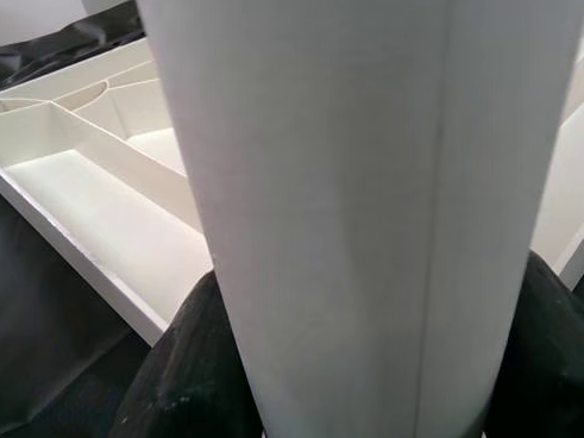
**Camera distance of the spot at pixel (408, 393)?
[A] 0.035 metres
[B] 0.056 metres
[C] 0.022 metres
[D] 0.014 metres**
[B] 0.056 metres

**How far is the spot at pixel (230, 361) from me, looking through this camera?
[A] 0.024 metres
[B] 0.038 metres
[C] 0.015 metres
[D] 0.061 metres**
[D] 0.061 metres

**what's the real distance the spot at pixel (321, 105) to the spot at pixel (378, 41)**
0.008 metres.

